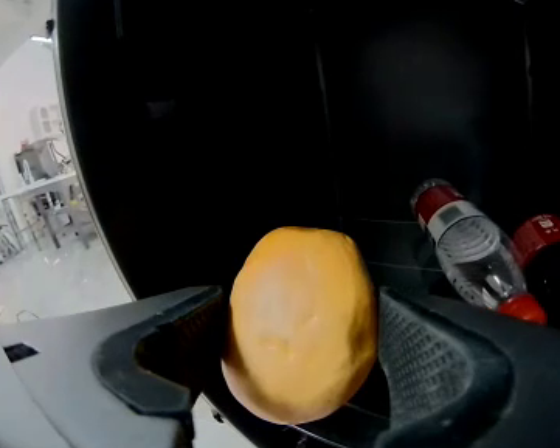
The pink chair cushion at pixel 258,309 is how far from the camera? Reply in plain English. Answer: I can't answer that: there isn't a pink chair cushion in the photo.
